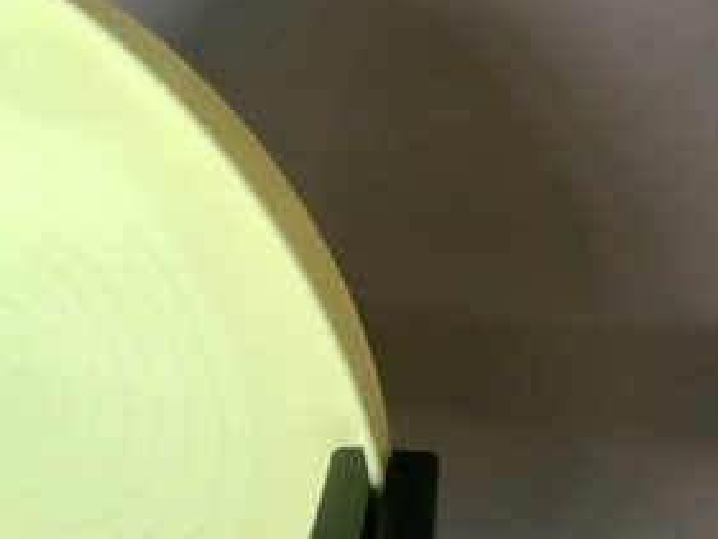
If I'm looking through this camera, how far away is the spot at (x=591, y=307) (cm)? The spot at (x=591, y=307) sits about 21.3 cm away.
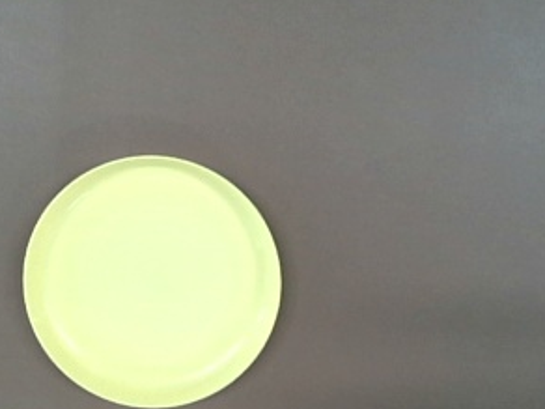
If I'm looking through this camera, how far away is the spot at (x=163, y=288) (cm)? The spot at (x=163, y=288) sits about 51.9 cm away.
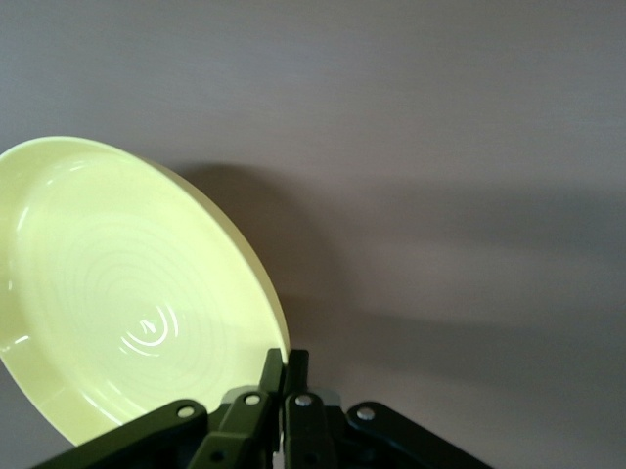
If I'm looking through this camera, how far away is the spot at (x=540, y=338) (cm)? The spot at (x=540, y=338) sits about 19.3 cm away.
